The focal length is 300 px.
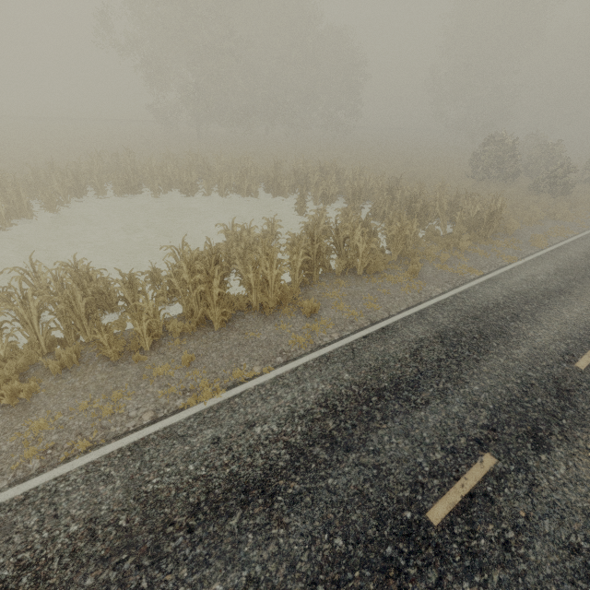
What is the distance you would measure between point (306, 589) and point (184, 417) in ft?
10.6

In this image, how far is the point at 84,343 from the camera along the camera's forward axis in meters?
7.32

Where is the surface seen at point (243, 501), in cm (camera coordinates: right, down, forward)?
(-77, 308, 441)

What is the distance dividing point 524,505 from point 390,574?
2.47 meters

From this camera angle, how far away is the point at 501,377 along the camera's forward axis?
22.1 feet

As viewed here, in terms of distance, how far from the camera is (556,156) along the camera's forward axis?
1025 inches

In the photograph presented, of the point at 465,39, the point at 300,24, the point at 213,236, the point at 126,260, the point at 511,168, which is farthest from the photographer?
the point at 465,39

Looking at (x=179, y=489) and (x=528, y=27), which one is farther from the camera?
(x=528, y=27)

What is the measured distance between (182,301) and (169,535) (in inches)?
225

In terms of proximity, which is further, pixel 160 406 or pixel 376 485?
pixel 160 406

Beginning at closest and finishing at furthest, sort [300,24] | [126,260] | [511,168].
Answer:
[126,260] → [511,168] → [300,24]

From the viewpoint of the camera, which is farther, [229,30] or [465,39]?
[465,39]

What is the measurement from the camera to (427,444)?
5.30m

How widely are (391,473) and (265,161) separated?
25.5 metres

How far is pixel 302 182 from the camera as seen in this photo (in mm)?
19672

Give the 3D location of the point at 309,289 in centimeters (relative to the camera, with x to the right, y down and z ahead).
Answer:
(47, -17, 977)

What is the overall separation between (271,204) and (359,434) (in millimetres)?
15822

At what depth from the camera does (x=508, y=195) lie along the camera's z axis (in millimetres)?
21297

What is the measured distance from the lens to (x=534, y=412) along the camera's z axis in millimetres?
5996

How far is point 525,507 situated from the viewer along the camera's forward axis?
4.56 m

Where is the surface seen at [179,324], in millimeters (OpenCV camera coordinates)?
(-2929, 735, 7469)
